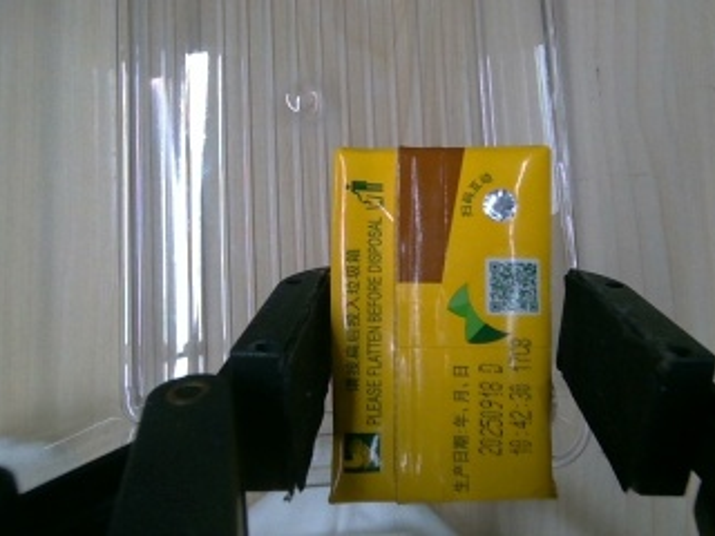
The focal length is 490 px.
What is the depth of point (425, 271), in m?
0.085
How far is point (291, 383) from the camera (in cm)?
6.7
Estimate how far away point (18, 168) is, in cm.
19.9
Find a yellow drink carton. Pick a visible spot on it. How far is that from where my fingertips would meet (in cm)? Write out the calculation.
Where the fingertips would meet: at (437, 296), depth ~ 11.2 cm
Yellow drink carton: at (441, 336), depth ~ 8.4 cm
Forward = object depth - fingertip depth = 8.4 - 11.2 = -2.8 cm
Right of the fingertips ~ -0.2 cm
Down from the fingertips ~ 0.5 cm
Distance = sqrt(forward**2 + right**2 + down**2) = sqrt((-2.8)**2 + (-0.2)**2 + 0.5**2) = 2.9 cm
